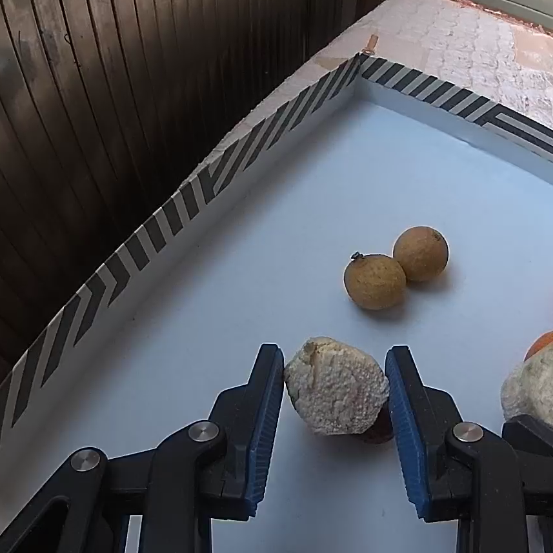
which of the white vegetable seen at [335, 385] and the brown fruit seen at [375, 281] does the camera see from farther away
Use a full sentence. Between the white vegetable seen at [335, 385] and the brown fruit seen at [375, 281], the greater distance from the camera belongs to the brown fruit.
